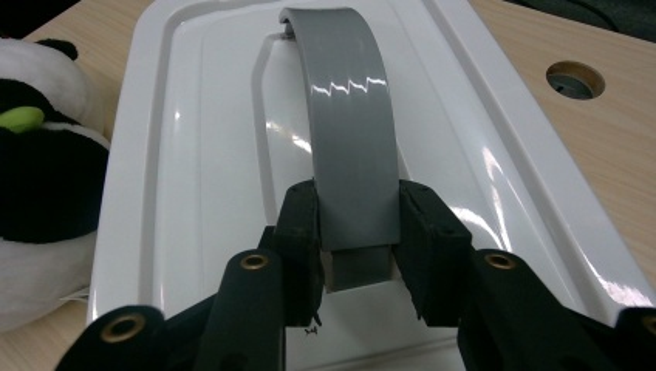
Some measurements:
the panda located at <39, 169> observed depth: 18 centimetres
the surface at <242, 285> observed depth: 6 centimetres
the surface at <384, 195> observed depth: 10 centimetres
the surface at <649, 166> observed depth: 26 centimetres
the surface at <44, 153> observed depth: 18 centimetres
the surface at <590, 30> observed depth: 34 centimetres
